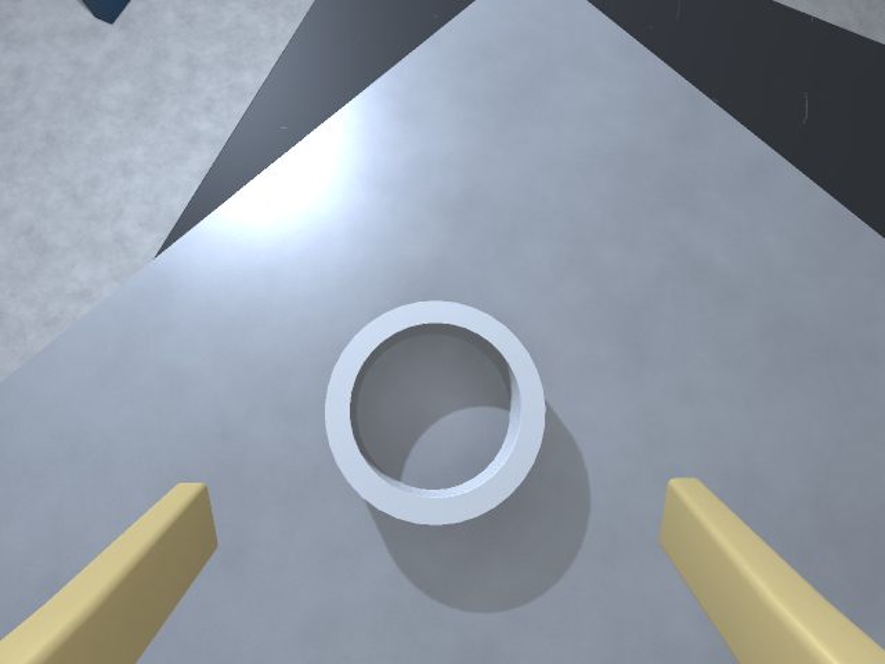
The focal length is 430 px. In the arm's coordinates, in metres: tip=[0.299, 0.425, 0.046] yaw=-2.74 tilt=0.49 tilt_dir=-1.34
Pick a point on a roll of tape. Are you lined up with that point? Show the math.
Roll of tape: pixel (506, 458)
Where the gripper would land: (423, 466)
Error right in the image ≈ 0.036 m
Error up in the image ≈ 0.004 m
Image right, in the arm's axes = (cos(yaw), sin(yaw)) = (cos(-2.74), sin(-2.74)) = (-0.920, -0.391)
Image up, in the arm's axes = (-sin(yaw), cos(yaw)) = (0.391, -0.920)
Move = error right × image right + error up × image up = 0.036 × (-0.920, -0.391) + 0.004 × (0.391, -0.920) = (-0.032, -0.018) m
Target = tip + move = (0.299, 0.425) + (-0.032, -0.018) = (0.267, 0.407) m
Distance to move = √((-0.032)² + (-0.018)²) = 0.037 m
Lined up (within 0.02 m)? 0.037 ≥ 0.02, so no
